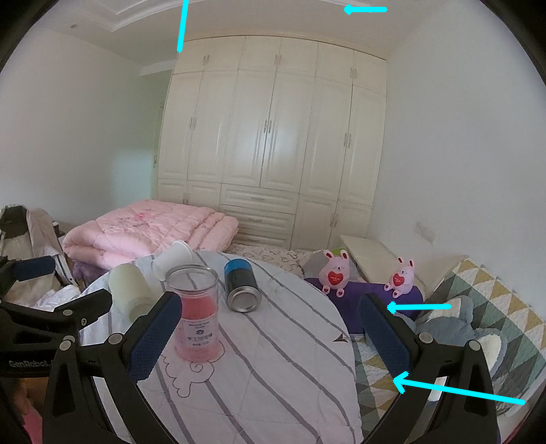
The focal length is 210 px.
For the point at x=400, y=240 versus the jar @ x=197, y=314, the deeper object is the point at x=400, y=240.
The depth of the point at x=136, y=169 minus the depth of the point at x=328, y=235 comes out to 0.71 m.
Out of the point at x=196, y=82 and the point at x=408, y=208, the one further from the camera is the point at x=196, y=82.
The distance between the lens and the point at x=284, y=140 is 1.91 m.
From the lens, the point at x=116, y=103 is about 1.94 m away.
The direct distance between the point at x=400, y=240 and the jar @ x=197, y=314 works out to 1.61 m.
